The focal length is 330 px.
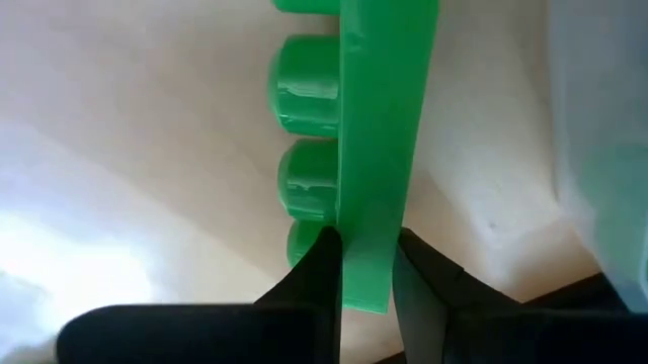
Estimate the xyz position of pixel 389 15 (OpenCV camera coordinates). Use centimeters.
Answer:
(1.4, -3.7, 7.1)

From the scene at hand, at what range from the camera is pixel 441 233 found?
0.158 meters

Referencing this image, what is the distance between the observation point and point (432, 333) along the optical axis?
0.065m

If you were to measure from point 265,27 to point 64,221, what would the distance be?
0.127 meters

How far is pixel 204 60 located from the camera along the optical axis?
0.350 feet

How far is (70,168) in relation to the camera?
0.130m

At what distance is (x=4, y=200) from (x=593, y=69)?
23.6 centimetres

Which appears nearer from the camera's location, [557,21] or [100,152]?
[557,21]

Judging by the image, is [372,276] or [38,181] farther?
[38,181]

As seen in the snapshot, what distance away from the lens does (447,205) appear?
14.8cm

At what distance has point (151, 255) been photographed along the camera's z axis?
0.161m

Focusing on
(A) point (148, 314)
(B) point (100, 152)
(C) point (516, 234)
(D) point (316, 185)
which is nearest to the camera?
(A) point (148, 314)

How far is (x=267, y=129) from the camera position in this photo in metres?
0.122

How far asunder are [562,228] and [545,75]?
0.280 feet

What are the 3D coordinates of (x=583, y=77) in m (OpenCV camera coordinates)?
(0.090, -0.038, 0.114)

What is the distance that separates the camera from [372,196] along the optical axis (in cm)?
9.2

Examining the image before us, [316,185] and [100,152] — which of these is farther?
[100,152]

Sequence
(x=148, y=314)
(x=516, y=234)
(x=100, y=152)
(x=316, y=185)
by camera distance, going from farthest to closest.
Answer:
(x=516, y=234)
(x=100, y=152)
(x=316, y=185)
(x=148, y=314)

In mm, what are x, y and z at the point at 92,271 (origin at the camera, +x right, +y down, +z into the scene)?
(-120, 44, 167)

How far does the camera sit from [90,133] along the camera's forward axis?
0.397 feet

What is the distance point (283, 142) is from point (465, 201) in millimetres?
85

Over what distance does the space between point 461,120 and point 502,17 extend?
0.116ft

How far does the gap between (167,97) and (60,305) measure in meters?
0.154
